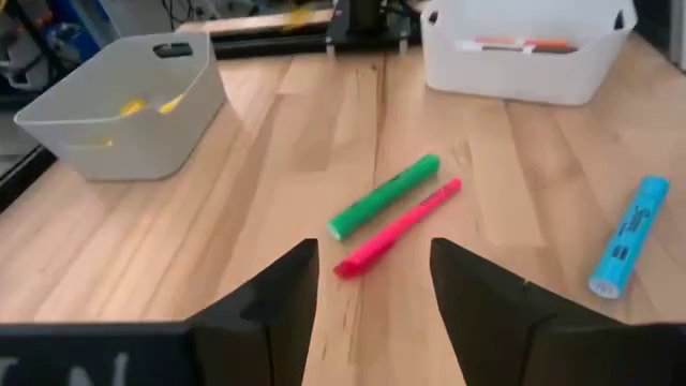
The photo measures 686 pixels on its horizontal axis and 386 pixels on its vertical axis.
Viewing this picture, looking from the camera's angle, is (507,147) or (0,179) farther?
(0,179)

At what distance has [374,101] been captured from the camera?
420mm

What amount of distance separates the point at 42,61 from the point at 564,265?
314.3 cm

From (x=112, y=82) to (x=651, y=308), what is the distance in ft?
1.893

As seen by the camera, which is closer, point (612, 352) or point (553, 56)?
point (612, 352)

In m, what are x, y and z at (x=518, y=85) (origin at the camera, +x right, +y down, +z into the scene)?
(0.189, -0.121, 0.377)

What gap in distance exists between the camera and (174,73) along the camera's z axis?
0.466 metres

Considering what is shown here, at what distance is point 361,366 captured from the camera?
0.214 metres

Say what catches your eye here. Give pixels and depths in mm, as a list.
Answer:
- green marker (383, 197): 291 mm
- pink marker (399, 227): 274 mm

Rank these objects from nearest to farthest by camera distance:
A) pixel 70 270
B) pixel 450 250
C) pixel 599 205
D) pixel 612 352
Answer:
1. pixel 612 352
2. pixel 450 250
3. pixel 599 205
4. pixel 70 270

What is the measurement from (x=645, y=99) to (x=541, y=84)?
0.346 feet

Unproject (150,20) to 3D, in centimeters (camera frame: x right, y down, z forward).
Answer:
(-156.8, -140.6, 275.7)

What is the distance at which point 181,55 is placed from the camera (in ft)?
1.493

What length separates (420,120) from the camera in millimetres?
381

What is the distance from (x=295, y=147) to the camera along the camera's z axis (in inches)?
14.76

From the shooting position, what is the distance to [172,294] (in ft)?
0.873

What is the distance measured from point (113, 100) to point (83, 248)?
0.218 metres

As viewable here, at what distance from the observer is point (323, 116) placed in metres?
0.410
